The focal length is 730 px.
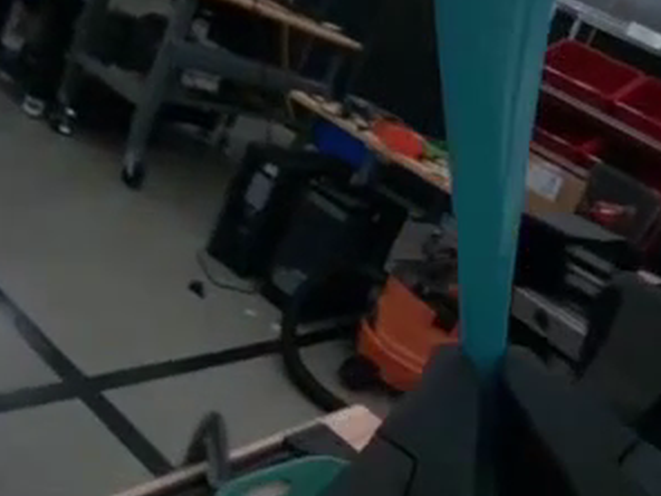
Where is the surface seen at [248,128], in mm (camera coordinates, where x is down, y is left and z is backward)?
(-671, 441, -4184)

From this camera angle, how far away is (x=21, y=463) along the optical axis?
168.1cm

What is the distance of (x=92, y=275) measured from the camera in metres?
2.578

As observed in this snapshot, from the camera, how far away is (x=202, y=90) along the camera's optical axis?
364.8 cm

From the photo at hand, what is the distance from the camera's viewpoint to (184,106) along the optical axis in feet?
12.390

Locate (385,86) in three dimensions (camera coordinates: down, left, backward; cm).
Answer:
(-83.6, -29.4, -375.5)

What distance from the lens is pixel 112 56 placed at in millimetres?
3649

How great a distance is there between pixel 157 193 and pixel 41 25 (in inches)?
37.97

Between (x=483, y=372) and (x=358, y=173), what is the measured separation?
3.016 meters

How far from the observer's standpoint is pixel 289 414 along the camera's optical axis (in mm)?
2268

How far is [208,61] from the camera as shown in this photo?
11.539 feet

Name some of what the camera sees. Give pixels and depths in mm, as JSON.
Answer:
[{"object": "blue-handled utensil", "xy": [494, 121], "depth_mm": 85}]

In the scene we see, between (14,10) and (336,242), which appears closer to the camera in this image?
(336,242)

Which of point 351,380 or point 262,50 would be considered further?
point 262,50

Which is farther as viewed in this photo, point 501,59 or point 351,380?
point 351,380

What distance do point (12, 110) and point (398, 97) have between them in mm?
1856

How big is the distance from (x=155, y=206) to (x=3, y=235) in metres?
0.816

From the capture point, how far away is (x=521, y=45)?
8.2 centimetres
